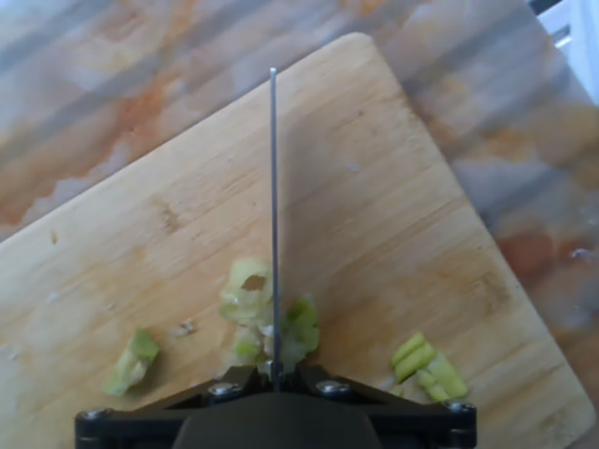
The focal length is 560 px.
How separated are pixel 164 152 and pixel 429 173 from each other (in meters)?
0.130

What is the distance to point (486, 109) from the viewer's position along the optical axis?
0.296m

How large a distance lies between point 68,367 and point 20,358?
0.023 meters

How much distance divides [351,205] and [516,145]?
96 millimetres

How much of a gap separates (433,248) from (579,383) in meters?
0.102

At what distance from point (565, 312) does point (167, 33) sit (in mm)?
253

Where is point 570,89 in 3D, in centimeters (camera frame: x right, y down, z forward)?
(14.2, -7.1, 29.9)

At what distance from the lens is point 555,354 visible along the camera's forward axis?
0.944 ft

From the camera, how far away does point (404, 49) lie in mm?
292

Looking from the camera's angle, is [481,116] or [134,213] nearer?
[134,213]

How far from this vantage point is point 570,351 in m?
0.305

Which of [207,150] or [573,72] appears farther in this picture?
[573,72]

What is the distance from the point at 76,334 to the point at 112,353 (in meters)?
0.019

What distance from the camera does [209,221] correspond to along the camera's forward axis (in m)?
0.271

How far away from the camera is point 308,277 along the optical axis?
10.89 inches

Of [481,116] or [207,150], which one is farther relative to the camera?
[481,116]

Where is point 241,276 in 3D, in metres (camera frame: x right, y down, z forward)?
(-0.028, 0.025, 0.272)

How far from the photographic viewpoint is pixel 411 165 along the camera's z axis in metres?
0.278

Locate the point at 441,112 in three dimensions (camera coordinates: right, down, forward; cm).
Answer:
(7.4, -5.8, 29.5)

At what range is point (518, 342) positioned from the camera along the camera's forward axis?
0.286 metres

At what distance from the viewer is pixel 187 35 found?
0.283 meters
